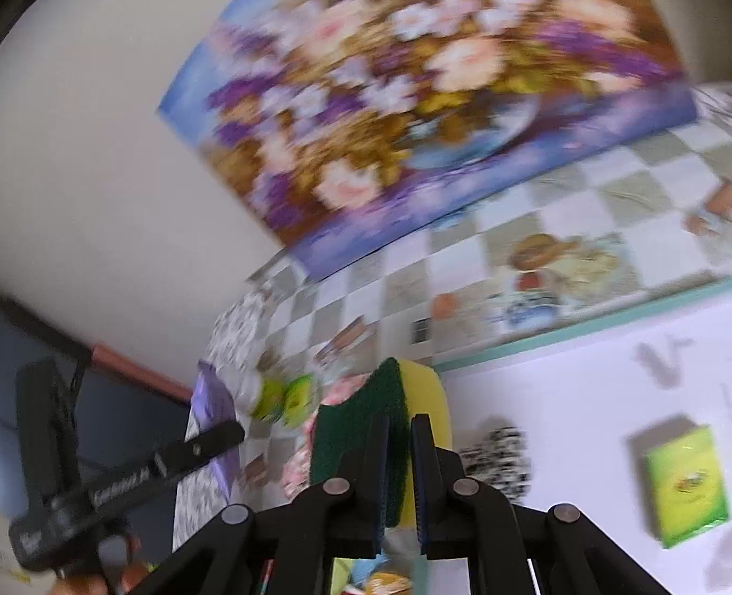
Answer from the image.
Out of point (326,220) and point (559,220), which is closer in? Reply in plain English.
It's point (559,220).
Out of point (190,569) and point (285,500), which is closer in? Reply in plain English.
It's point (190,569).
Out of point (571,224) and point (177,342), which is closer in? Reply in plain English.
It's point (571,224).
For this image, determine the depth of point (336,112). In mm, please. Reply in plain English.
Looks like 336 mm.
